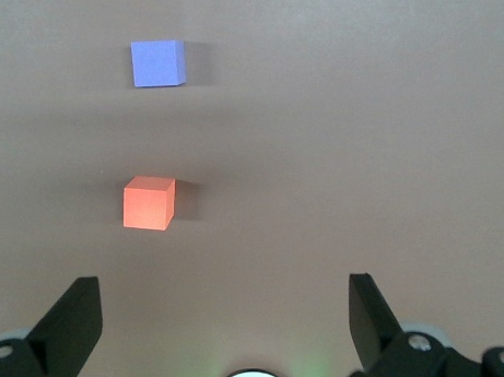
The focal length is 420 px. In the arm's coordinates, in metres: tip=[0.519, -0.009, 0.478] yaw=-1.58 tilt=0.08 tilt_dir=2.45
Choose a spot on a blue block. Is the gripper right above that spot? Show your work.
Blue block: at (156, 60)
Spot straight below the gripper: (258, 111)
Offset right in the image ~ -0.134 m
Offset up in the image ~ 0.079 m
Image right, in the arm's axes = (cos(yaw), sin(yaw)) = (cos(-1.58), sin(-1.58)) = (-0.009, -1.000)
Image up, in the arm's axes = (-sin(yaw), cos(yaw)) = (1.000, -0.009)
Move = offset right * image right + offset up * image up = -0.134 * (-0.009, -1.000) + 0.079 * (1.000, -0.009) = (0.080, 0.133) m
New position = tip + move = (0.519, -0.009) + (0.080, 0.133) = (0.599, 0.124) m
Distance to move = sqrt(0.080**2 + 0.133**2) = 0.155 m
Lined up (within 0.02 m)? 0.155 >= 0.02, so no
